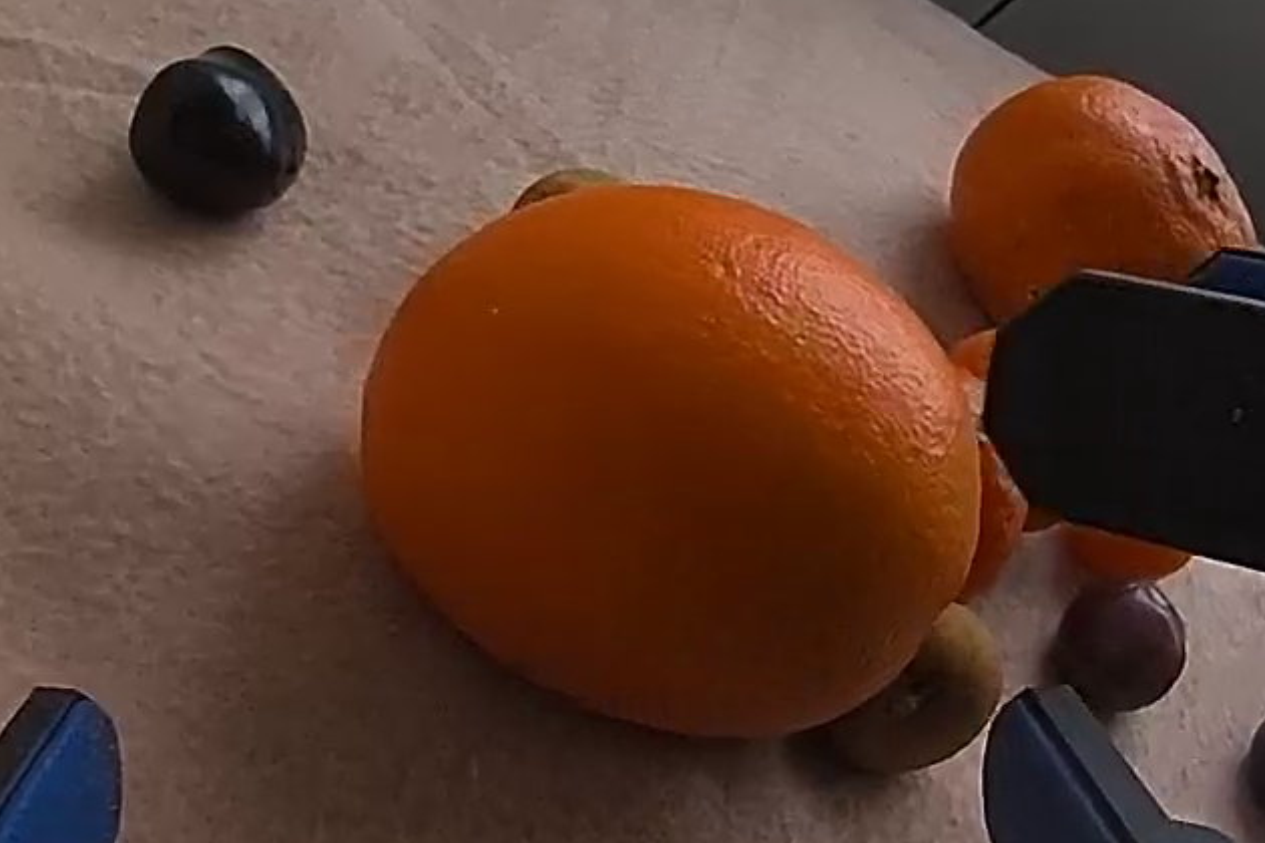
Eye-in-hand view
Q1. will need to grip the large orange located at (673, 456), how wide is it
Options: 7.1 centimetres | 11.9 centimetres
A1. 7.1 centimetres

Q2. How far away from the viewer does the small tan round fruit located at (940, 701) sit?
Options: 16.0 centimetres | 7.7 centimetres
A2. 16.0 centimetres

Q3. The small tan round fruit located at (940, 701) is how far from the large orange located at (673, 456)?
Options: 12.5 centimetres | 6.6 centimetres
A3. 6.6 centimetres

